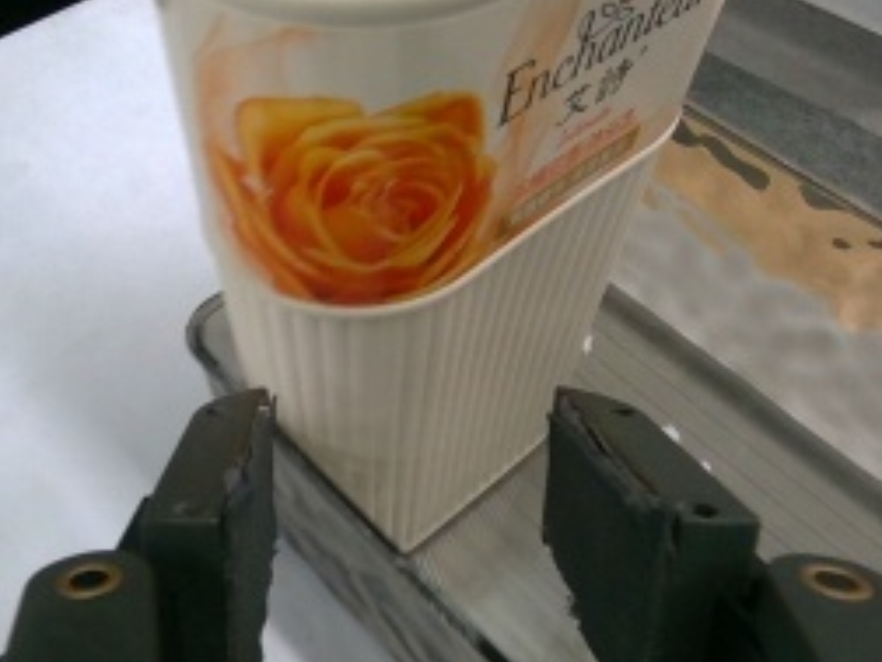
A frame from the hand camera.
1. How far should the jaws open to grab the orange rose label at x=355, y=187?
3.8 cm or so.
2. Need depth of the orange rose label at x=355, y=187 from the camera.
9.9 cm from the camera.
